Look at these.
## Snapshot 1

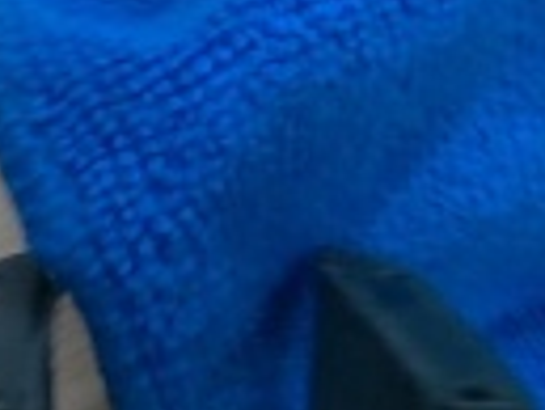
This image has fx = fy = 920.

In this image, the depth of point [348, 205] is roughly one hundred four millimetres.
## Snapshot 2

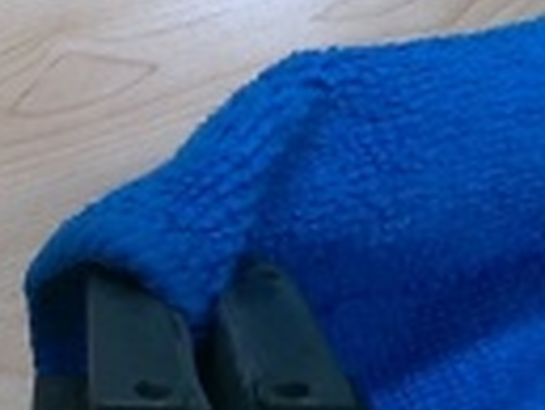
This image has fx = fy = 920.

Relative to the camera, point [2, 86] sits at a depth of one hundred eighty-two millimetres.
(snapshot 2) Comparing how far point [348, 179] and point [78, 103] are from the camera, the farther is point [78, 103].
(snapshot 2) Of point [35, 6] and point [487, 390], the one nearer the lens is point [487, 390].
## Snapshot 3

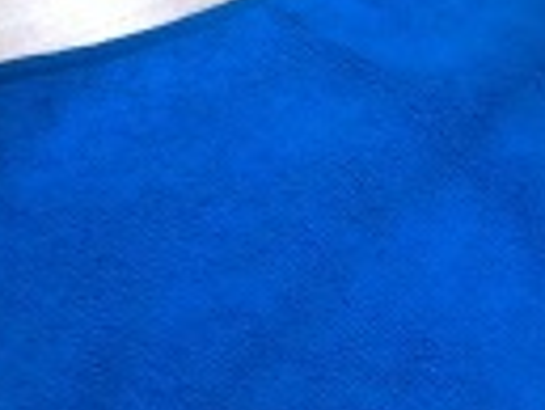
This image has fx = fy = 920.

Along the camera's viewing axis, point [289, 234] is two hundred sixteen millimetres out.
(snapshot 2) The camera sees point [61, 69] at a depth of one hundred eighty-seven millimetres.
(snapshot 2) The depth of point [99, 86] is one hundred eighty-six millimetres.
